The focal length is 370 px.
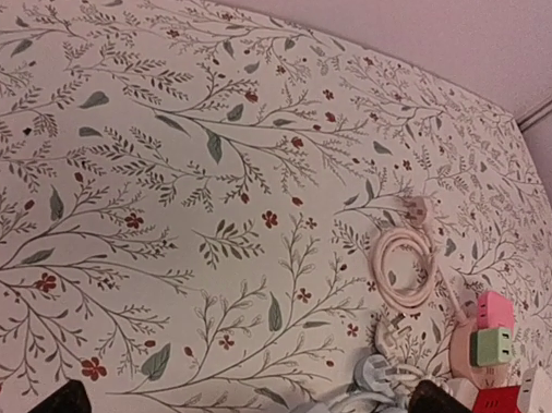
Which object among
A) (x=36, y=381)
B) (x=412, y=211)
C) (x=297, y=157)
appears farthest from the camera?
(x=412, y=211)

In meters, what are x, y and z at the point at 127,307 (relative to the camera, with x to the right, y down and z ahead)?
(-0.115, 0.079, 0.266)

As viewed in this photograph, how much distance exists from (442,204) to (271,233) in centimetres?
27.6

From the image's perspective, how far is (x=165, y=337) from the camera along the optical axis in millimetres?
269

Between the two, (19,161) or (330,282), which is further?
(330,282)

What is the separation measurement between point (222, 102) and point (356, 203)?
0.185 metres

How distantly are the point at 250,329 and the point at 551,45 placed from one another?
0.768 m

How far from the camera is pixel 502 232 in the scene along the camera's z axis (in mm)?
540

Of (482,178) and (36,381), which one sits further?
(482,178)

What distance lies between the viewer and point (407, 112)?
543 millimetres

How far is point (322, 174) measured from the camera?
0.409 m

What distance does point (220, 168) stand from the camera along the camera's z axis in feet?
1.168

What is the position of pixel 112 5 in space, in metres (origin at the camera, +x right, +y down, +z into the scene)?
(-0.198, -0.253, 0.386)

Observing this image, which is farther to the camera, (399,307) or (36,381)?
(399,307)

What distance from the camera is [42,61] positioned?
31.6 centimetres

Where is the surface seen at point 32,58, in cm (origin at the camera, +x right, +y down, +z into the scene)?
(-25.4, -16.0, 31.2)

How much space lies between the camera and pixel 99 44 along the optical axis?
14.00 inches

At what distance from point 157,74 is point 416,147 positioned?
1.194 ft

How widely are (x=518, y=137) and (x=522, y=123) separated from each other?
3.97 inches

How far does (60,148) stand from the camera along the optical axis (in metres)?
0.291

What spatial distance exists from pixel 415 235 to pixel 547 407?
0.251 m

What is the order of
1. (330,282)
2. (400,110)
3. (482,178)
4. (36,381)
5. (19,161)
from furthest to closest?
(482,178) → (400,110) → (330,282) → (19,161) → (36,381)

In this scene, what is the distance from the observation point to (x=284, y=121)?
41.7 centimetres
